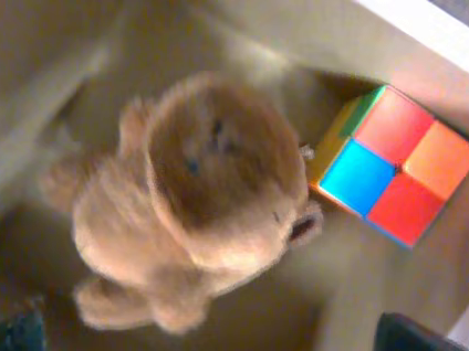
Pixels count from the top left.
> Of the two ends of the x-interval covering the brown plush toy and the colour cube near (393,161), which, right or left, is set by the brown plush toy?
Left
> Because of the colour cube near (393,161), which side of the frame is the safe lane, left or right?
Left
